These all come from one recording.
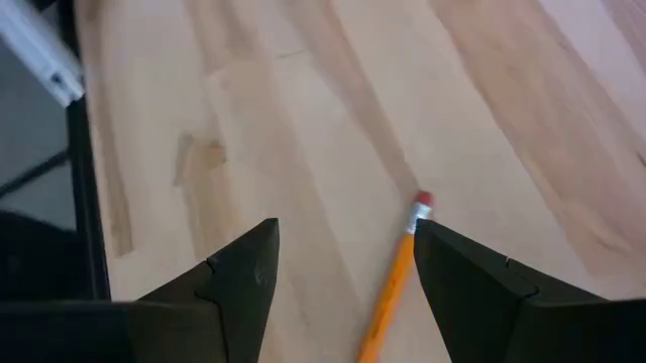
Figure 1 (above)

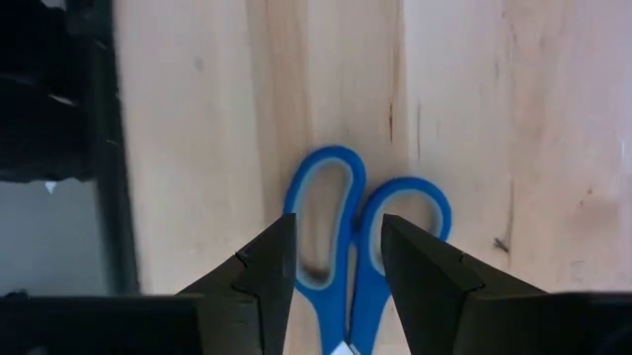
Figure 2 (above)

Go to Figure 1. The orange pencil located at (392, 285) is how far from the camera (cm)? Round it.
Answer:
14 cm
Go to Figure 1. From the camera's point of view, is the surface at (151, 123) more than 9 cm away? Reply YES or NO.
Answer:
YES
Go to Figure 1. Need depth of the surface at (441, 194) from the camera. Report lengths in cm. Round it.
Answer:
15 cm
